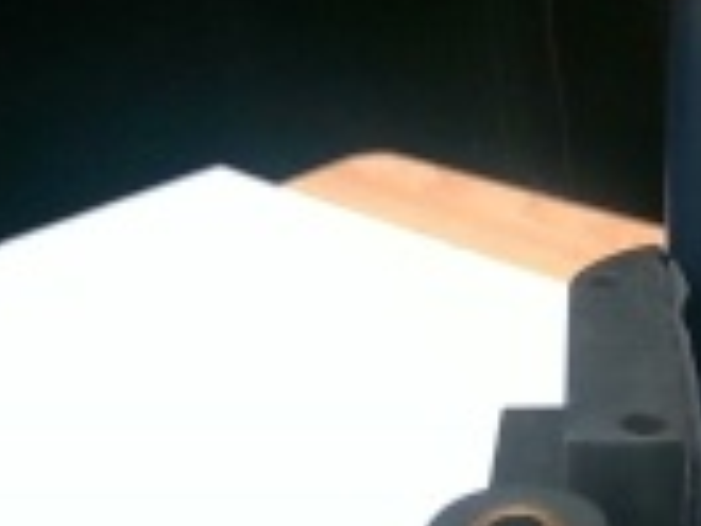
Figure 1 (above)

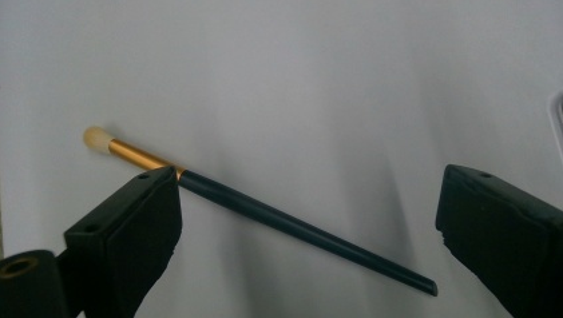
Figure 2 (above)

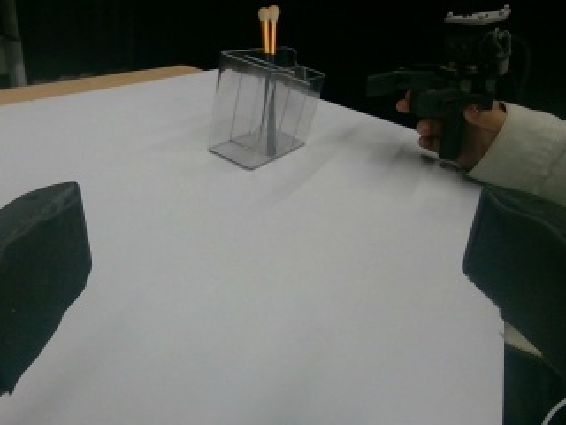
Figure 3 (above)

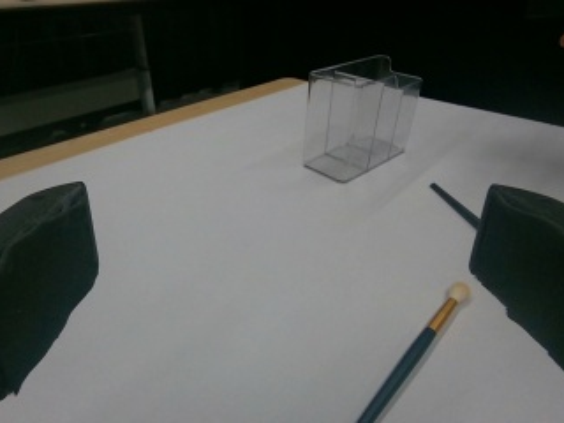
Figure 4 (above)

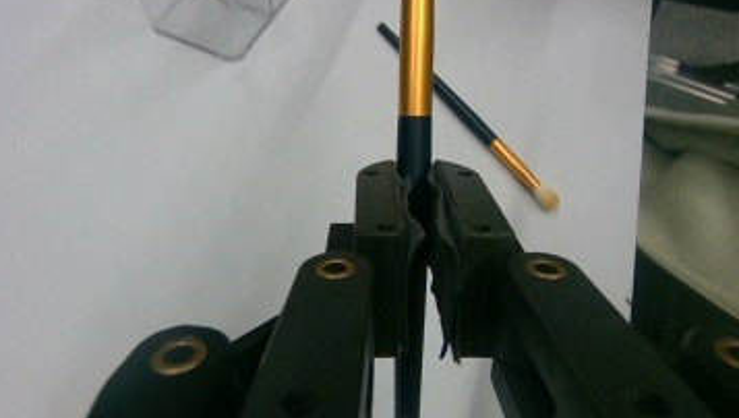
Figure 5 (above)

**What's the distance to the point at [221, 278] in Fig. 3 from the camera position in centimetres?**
Depth: 25.2 cm.

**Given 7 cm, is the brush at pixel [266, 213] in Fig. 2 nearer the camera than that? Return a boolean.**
False

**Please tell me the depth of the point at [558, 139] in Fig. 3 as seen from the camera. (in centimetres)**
I'd say 44.2 cm.

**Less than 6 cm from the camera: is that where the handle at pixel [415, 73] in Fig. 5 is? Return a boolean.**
False

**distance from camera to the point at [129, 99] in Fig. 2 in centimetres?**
Close to 13.4 cm.

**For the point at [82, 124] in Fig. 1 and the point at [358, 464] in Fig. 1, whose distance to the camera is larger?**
The point at [82, 124] in Fig. 1 is deeper.

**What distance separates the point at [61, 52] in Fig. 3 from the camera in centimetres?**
Estimated at 226.0 cm.

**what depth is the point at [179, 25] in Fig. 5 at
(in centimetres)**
The point at [179, 25] in Fig. 5 sits about 26.4 cm away.

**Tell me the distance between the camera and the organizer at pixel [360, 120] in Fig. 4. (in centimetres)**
I'd estimate 37.1 cm.

